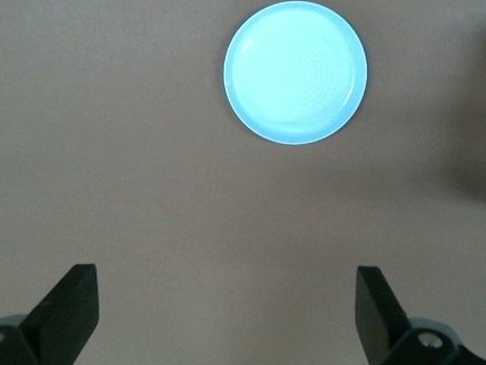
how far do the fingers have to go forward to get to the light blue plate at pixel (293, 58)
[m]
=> 0.428 m
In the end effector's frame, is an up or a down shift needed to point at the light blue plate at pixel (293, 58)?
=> up
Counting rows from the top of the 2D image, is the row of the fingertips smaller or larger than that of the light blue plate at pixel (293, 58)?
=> larger
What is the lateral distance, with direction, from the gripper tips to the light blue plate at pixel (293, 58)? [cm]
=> right 6.2 cm
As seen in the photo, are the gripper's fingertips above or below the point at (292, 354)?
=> above
